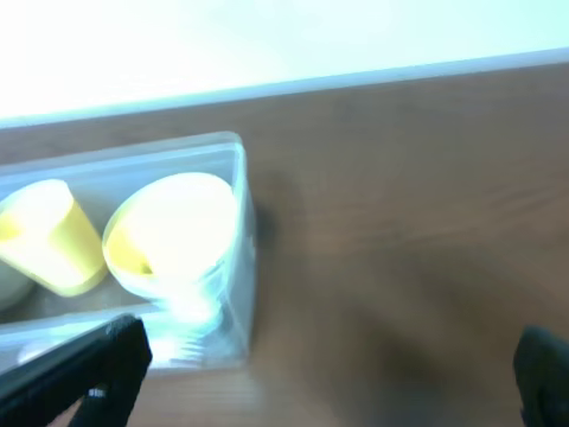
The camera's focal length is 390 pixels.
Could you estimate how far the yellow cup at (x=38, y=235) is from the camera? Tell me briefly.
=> Somewhere near 31.7 cm.
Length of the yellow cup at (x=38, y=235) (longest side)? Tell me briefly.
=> Roughly 10.9 cm.
